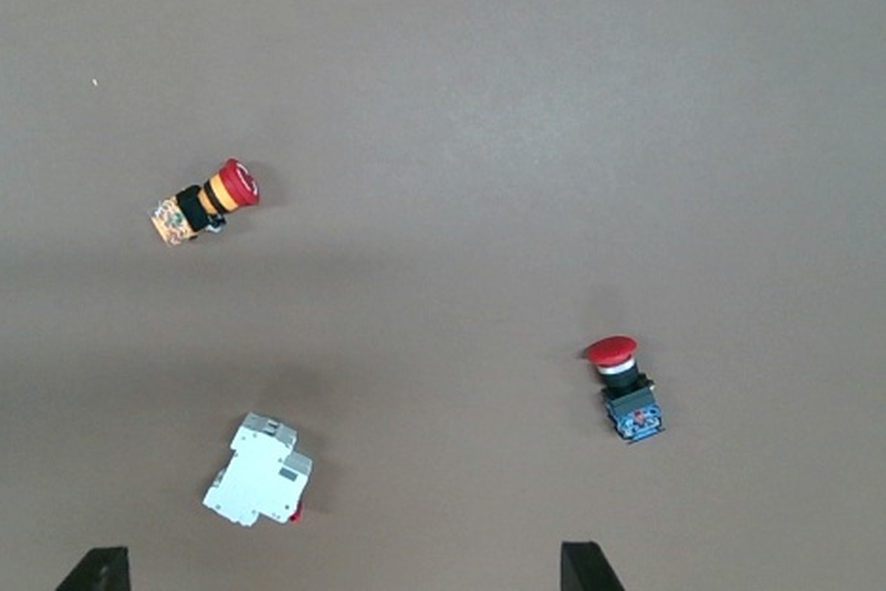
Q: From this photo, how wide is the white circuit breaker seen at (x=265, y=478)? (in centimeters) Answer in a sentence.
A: From the image, the width of the white circuit breaker seen at (x=265, y=478) is estimated at 6.0 cm.
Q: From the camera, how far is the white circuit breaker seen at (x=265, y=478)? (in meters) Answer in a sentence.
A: The z-distance from the camera to the white circuit breaker seen at (x=265, y=478) is 0.567 m.
